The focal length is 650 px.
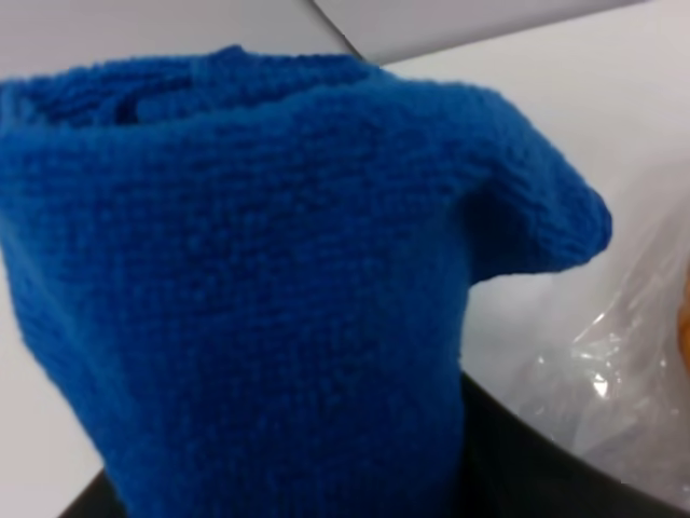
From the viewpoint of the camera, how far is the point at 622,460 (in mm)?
176

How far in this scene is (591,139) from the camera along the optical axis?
0.214 m

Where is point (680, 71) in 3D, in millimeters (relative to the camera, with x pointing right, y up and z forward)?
(107, 60, 206)

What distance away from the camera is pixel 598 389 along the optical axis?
0.185 meters

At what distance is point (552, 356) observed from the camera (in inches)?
7.65

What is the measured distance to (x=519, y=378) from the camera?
197mm

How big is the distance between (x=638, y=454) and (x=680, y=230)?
0.214 ft

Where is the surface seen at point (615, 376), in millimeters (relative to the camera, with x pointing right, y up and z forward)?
(77, -32, 184)

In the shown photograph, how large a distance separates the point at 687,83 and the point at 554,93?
41 mm

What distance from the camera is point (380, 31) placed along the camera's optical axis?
28.7 centimetres

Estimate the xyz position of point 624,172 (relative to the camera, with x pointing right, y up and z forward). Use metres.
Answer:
(0.088, 0.028, 0.204)

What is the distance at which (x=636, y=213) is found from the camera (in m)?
0.198

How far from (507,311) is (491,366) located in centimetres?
1.8

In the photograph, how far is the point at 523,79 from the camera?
236mm

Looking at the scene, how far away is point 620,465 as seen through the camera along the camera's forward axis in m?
0.176
